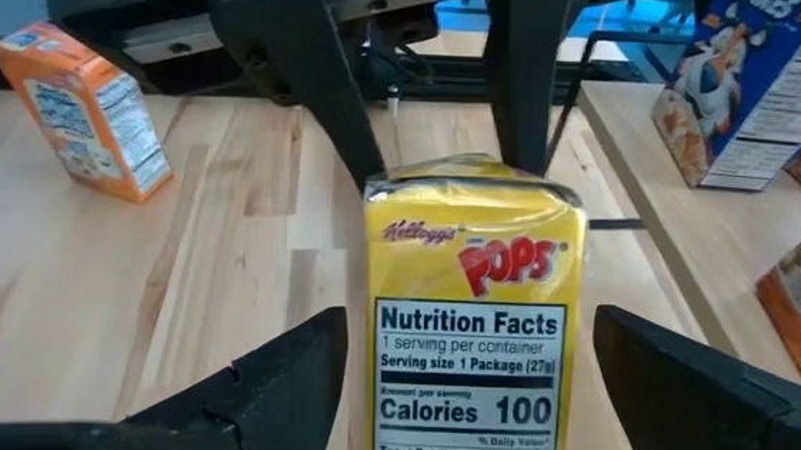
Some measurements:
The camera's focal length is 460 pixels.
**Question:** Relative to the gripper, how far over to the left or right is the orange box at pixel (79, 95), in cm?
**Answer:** 25.9 cm to the left.

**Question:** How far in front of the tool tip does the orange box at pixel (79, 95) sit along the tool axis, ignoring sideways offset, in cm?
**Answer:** 23.9 cm.

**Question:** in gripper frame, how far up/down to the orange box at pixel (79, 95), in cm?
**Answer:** 4.1 cm up.

